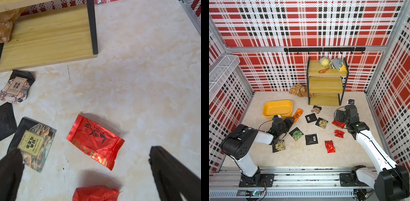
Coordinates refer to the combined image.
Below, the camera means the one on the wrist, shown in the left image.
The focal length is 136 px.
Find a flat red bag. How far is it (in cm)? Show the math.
Position in the image: (94, 142)
Endpoints: (72, 127), (116, 154)
Size in the image = √((116 − 72)² + (154 − 127)²) = 52 px
Physical size ≈ 10.2 cm
Depth = focal length × physical size ÷ size in the image = 136 × 10.2 ÷ 52 = 26.7 cm
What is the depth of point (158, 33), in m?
0.385
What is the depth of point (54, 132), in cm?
30.5
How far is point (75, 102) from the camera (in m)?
0.329
